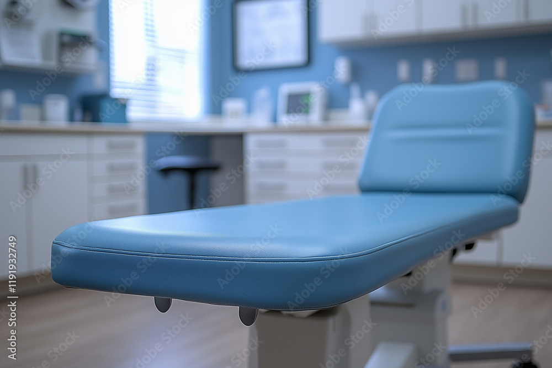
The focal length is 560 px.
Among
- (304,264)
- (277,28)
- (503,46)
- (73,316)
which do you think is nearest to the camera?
(304,264)

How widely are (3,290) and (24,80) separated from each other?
1288 mm

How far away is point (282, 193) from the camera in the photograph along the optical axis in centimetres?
367

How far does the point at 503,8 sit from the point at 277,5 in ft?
5.86

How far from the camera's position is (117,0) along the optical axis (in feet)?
12.8

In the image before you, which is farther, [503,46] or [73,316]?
[503,46]

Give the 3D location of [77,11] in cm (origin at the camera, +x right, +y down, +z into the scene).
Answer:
(-124, -107, 349)

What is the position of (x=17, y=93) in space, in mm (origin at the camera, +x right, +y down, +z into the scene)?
(-1501, -526, 3258)

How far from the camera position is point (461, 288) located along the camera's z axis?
3.02 m

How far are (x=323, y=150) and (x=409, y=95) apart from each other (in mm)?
1663

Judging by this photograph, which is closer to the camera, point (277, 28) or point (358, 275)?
point (358, 275)

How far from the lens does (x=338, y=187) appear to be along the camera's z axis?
3.45 meters

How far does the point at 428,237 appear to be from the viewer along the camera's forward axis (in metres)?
0.92

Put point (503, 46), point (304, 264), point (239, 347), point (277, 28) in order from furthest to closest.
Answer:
1. point (277, 28)
2. point (503, 46)
3. point (239, 347)
4. point (304, 264)

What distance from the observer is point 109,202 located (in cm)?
312

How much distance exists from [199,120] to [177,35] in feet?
2.32

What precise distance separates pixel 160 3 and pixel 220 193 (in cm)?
155

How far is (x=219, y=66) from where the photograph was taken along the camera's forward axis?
15.7 ft

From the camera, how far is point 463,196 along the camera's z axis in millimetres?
1467

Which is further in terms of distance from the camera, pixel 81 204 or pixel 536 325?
pixel 81 204

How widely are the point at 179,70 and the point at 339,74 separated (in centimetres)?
129

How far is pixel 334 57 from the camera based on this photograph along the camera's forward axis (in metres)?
4.26

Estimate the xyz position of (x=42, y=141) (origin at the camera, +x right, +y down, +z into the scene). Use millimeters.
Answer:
(-1144, -208, 2752)
